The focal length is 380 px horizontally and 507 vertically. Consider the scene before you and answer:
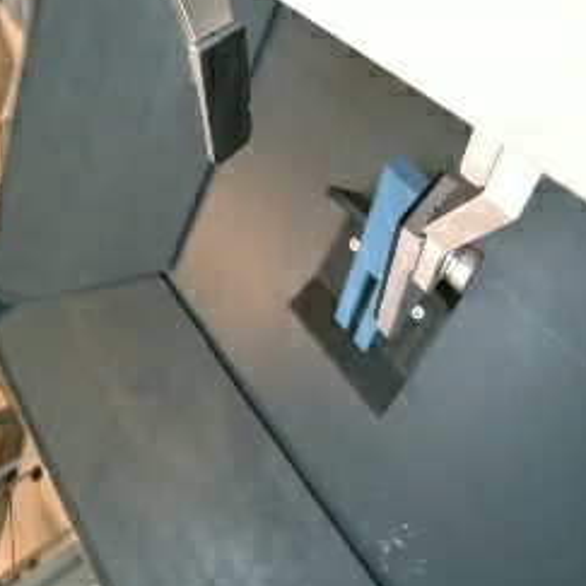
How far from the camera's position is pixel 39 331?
477 mm

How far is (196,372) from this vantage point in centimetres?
46.3

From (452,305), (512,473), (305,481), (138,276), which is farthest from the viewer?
(138,276)

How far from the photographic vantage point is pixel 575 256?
0.29 meters

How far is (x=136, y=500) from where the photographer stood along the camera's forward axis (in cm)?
40.9

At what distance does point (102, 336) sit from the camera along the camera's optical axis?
476mm

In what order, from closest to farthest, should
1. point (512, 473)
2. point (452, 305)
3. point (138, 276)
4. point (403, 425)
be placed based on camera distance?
point (452, 305)
point (512, 473)
point (403, 425)
point (138, 276)

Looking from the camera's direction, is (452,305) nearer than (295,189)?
Yes

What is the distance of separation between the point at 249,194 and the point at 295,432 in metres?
0.21

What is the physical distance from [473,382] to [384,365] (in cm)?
7.8

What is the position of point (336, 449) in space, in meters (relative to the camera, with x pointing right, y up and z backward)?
(0.047, -0.127, -0.408)

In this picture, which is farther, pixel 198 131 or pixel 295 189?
pixel 198 131

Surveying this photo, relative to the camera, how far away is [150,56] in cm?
39.6

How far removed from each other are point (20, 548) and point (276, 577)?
2999mm

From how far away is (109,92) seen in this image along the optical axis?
406 millimetres

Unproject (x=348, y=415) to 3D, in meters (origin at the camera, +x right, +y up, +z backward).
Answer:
(0.058, -0.097, -0.398)

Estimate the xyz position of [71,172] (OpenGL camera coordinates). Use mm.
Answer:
(-262, 107, -434)

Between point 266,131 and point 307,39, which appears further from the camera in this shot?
point 266,131

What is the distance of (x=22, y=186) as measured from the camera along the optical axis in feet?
1.42

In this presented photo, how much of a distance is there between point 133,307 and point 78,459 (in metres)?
0.15

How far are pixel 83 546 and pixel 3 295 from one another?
271 mm

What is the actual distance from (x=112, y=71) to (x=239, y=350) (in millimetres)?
275

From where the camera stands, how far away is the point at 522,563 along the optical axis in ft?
1.08
